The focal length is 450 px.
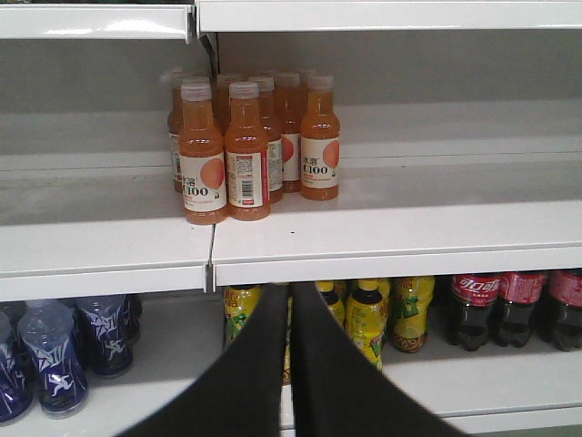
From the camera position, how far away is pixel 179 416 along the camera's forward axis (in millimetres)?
62

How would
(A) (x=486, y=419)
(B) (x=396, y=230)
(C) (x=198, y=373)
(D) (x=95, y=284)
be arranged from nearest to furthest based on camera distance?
(D) (x=95, y=284)
(B) (x=396, y=230)
(A) (x=486, y=419)
(C) (x=198, y=373)

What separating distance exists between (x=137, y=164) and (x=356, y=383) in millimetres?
837

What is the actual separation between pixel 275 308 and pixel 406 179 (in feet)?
2.508

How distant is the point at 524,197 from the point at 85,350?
77.4 cm

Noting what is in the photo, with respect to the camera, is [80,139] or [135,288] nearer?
[135,288]

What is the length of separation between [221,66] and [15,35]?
16.19 inches

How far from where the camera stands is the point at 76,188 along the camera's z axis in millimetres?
789

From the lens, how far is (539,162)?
0.913 metres

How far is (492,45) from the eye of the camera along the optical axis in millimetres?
826

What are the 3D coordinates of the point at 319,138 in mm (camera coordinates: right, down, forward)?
(47, -102, 702)

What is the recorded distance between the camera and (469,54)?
830mm

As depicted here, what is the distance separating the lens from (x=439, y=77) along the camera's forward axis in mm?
843

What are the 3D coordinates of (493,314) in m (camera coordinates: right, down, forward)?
(0.374, 0.203, 0.832)

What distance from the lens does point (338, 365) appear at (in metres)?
0.078

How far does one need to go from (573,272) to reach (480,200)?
22.3 centimetres

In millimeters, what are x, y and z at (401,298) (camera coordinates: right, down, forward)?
(196, 165, 791)

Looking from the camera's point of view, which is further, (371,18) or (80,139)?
(80,139)

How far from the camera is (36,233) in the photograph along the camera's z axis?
634mm

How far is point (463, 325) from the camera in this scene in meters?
0.819

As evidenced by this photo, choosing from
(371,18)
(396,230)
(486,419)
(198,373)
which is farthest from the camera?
(198,373)

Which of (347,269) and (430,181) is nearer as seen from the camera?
(347,269)

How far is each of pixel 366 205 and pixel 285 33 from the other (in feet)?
1.092
